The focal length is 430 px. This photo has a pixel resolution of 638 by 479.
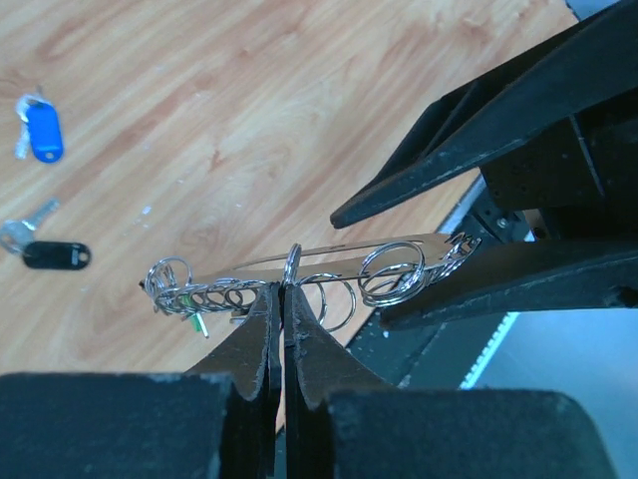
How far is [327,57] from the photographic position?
1.444ft

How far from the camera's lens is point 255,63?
1.339 feet

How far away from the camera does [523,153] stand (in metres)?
0.180

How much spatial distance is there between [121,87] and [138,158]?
64 mm

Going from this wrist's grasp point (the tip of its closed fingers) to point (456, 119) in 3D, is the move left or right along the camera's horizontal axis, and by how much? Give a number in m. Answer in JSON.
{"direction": "right", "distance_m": 0.067}

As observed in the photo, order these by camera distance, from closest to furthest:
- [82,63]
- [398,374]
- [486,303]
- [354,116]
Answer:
[486,303] < [82,63] < [398,374] < [354,116]

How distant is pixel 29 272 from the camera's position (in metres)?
0.310

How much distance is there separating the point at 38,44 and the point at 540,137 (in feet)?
1.229

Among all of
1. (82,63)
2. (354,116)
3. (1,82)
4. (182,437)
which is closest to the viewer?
(182,437)

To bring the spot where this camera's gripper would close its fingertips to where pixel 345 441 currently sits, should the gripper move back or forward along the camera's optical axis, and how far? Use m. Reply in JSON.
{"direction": "back", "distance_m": 0.115}

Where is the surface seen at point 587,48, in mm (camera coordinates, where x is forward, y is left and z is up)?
(124, -74, 53)

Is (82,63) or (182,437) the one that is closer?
(182,437)

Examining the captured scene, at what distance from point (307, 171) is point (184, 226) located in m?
0.127

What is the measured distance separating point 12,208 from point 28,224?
0.67 inches

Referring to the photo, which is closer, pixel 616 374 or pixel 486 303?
pixel 486 303

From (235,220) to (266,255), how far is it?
0.042 metres

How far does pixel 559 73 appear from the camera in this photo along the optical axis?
0.130 meters

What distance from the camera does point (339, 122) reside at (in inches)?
17.12

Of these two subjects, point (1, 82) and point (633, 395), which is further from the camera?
point (633, 395)

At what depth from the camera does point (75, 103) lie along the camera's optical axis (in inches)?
13.37

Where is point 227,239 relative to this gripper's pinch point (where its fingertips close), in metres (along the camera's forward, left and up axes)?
(0.225, 0.067, 0.018)

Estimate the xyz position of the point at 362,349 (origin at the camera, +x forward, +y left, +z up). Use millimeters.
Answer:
(407, -40, -103)

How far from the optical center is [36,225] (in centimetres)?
31.6

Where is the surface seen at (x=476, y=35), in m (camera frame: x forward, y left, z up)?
(0.526, -0.185, 0.242)

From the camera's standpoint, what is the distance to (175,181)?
0.363 meters

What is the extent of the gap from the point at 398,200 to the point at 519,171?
2.58 inches

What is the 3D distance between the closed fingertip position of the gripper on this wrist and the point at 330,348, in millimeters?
59
